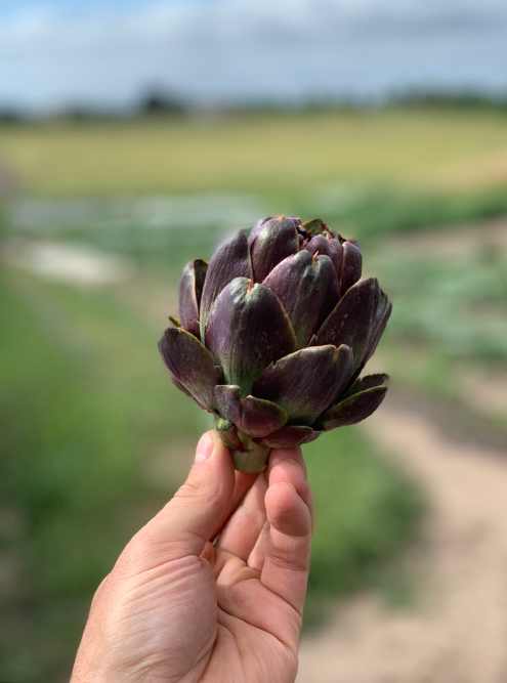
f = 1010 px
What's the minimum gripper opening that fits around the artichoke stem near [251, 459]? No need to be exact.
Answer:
roughly 16 millimeters
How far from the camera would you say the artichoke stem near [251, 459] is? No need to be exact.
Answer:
roughly 432 millimeters
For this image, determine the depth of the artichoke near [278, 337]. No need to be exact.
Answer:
roughly 388 millimeters
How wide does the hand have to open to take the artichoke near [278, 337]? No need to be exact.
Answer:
roughly 100 millimeters
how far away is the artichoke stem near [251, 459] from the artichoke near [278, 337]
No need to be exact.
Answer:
roughly 69 millimeters
